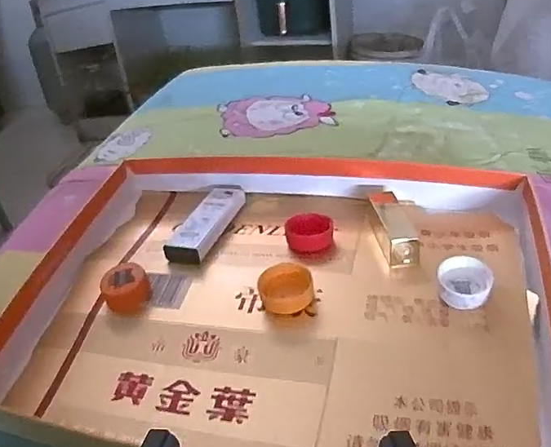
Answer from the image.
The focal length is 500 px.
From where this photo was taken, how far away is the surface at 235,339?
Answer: 261 mm.
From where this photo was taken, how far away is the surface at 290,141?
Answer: 451 mm.
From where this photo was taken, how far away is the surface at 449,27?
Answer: 1197 mm.
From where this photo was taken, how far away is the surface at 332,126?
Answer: 469 mm.
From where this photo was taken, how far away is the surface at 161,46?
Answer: 2041 mm.
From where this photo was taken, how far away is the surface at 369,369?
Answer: 235 mm.
